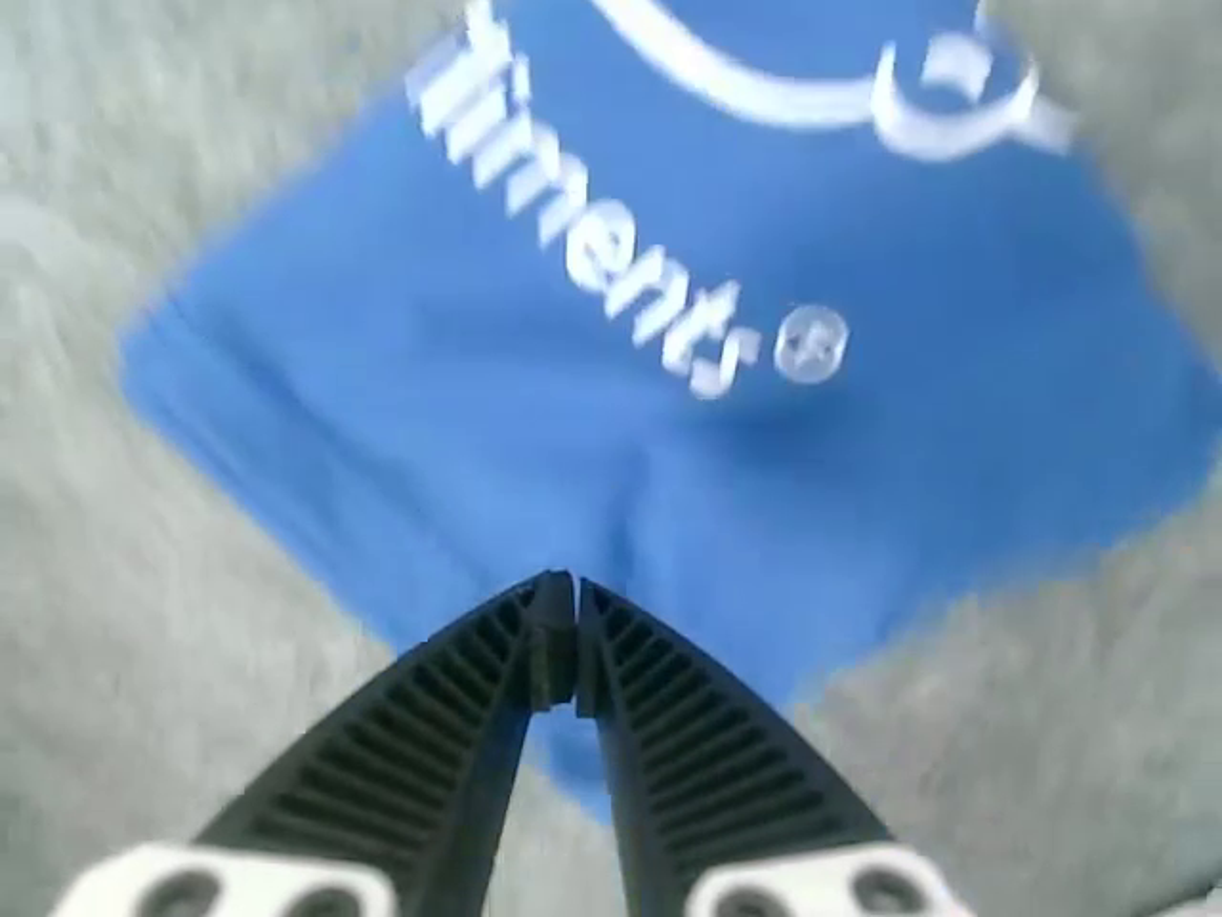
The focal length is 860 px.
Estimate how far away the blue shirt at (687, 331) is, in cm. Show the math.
Actual size ≈ 18.1 cm
Edges: (297, 555), (1068, 113)
Size in the image = √((1068 − 297)² + (555 − 113)²) = 889 px
Depth = focal length × actual size / size in the image = 860 × 18.1 / 889 = 17.5 cm
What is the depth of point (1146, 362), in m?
0.175
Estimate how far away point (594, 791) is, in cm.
21.8
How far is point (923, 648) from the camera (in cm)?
20.2
